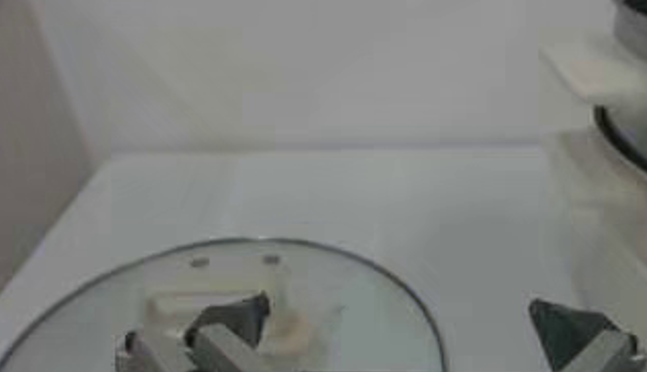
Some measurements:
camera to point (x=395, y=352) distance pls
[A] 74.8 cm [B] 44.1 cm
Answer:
[B]
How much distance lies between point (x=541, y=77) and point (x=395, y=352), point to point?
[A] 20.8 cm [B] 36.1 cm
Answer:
[B]
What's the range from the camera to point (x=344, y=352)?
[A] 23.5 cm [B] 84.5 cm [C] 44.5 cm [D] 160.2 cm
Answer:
[C]
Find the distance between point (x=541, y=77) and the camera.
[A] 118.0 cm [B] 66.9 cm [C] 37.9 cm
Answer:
[B]
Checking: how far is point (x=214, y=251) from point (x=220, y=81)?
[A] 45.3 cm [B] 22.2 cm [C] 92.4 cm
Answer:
[B]
